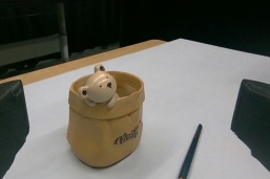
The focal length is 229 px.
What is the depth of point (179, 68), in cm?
49.5
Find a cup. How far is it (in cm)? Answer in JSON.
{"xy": [104, 118], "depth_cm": 21.0}
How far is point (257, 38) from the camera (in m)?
0.954
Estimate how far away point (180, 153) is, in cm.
26.0
